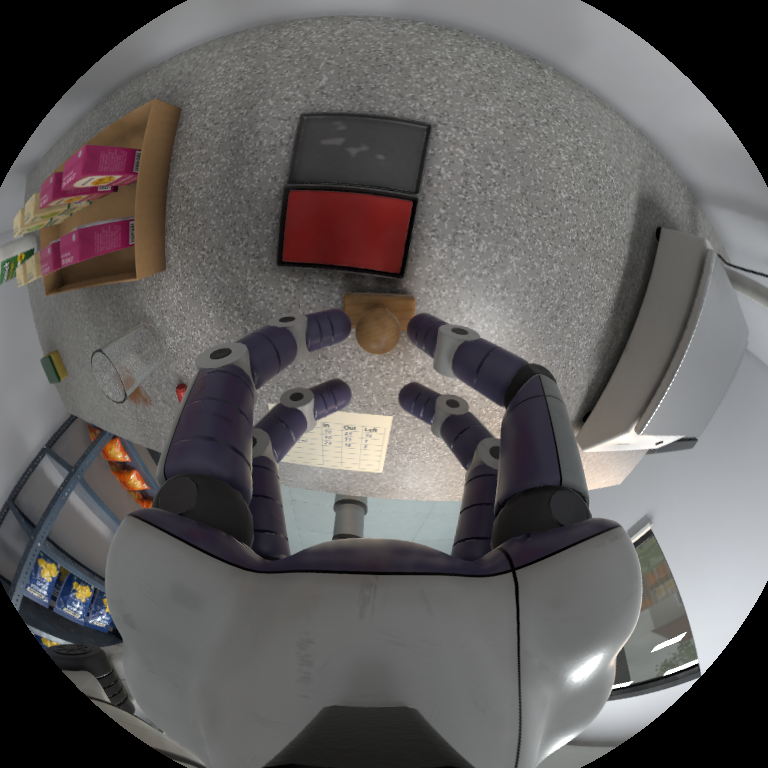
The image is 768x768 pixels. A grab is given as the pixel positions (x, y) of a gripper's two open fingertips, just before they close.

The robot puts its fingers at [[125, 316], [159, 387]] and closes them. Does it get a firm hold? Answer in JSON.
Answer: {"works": false, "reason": "slips"}

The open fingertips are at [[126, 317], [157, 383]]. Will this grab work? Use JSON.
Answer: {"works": false, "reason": "slips"}

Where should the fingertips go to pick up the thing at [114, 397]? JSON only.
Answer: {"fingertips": [[107, 331], [142, 395]]}

